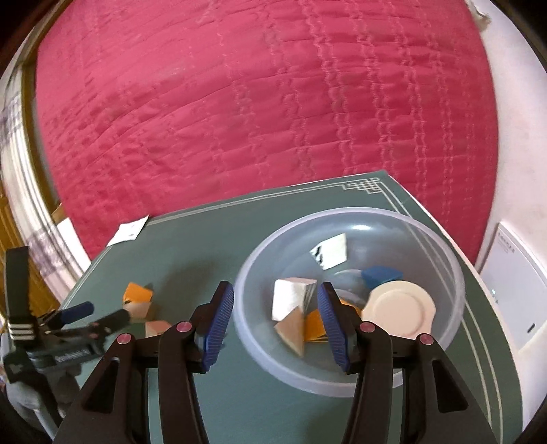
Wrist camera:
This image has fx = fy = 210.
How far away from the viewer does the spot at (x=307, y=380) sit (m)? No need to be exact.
0.11 metres
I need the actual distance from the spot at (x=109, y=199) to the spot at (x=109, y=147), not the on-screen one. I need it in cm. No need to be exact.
18 centimetres
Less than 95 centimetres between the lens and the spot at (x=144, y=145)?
yes
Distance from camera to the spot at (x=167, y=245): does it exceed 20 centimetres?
yes
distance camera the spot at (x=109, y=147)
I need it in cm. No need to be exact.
45 centimetres
